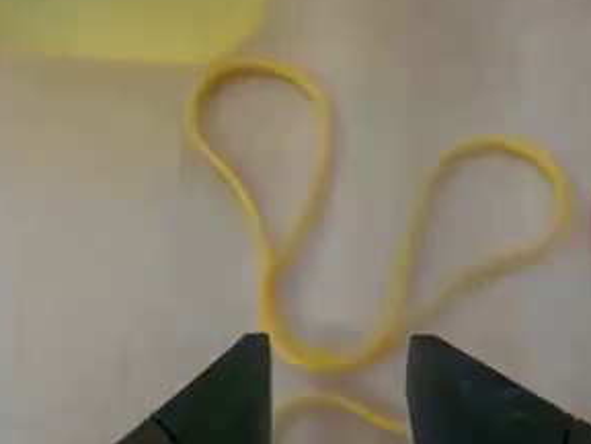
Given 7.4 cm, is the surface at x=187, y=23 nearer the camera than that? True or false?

False

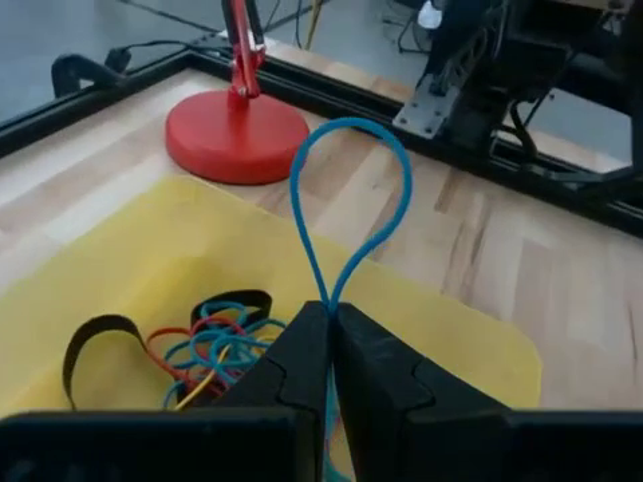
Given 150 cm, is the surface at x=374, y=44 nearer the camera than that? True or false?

False

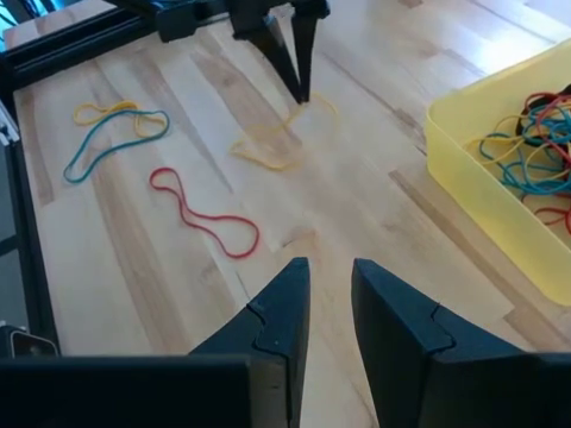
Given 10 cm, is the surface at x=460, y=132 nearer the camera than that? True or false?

False

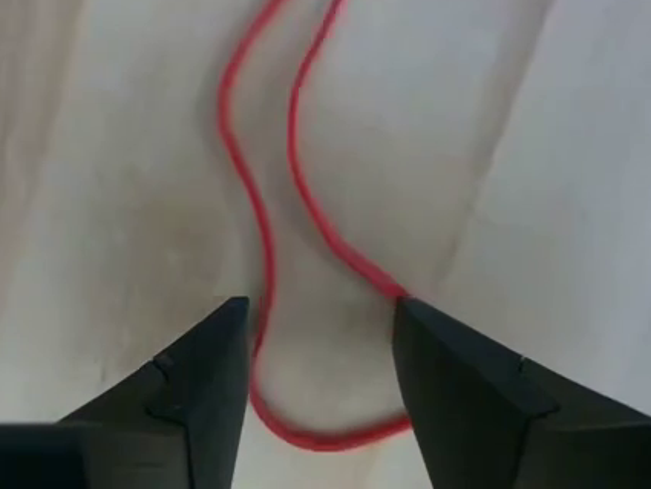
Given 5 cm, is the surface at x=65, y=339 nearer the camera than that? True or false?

False

